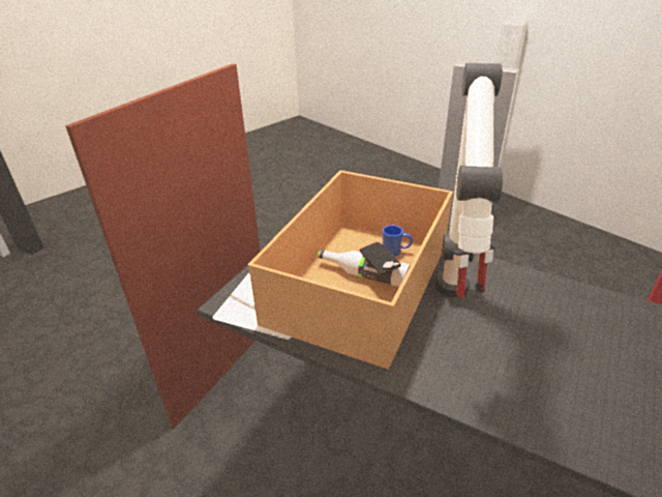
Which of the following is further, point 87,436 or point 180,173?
point 87,436

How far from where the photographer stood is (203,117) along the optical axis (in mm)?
1674

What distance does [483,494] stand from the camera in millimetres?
1771

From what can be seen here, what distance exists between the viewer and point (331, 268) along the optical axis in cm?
158.3

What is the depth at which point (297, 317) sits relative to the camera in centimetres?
128.0

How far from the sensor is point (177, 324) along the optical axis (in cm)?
185.5

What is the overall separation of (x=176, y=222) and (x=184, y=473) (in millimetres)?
985

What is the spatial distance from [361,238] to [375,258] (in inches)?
10.23

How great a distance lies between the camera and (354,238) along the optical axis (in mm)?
1725

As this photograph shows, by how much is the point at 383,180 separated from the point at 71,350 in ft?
6.00

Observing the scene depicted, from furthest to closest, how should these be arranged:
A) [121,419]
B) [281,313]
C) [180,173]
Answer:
[121,419]
[180,173]
[281,313]

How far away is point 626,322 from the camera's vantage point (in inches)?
53.61

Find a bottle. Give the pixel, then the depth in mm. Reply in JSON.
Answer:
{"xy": [364, 267], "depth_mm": 1491}

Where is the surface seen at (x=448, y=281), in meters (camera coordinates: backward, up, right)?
(-1.459, -0.100, 0.360)

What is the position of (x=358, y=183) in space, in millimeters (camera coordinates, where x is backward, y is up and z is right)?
(-1679, 228, 97)

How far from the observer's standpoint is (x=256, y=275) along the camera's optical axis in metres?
1.26

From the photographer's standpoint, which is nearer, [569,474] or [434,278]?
[569,474]

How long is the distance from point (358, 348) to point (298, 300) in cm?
20.0

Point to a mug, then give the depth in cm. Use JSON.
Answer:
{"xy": [394, 239], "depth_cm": 158.9}
